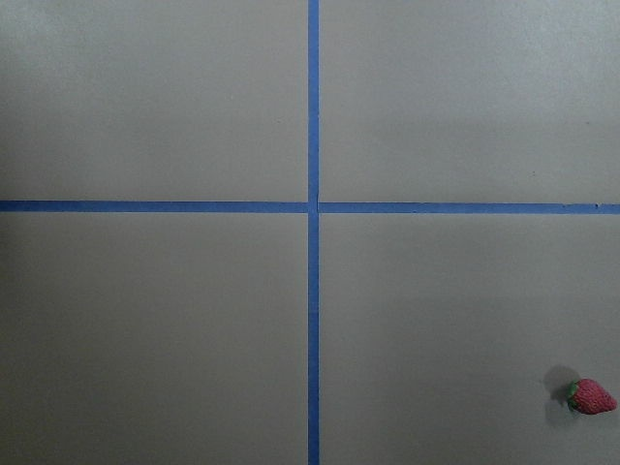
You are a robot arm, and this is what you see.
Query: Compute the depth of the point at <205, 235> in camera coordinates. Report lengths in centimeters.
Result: Depth: 40.4 centimeters.
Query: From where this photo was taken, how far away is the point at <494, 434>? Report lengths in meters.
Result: The point at <494, 434> sits about 0.408 meters away.
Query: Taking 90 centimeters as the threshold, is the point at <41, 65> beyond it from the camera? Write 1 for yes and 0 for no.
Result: 0
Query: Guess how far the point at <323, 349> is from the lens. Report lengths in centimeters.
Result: Estimated at 40.5 centimeters.
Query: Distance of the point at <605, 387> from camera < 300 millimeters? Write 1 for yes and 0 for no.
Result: 0
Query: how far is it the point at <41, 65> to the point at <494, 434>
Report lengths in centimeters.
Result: Around 52.8 centimeters, point to point.
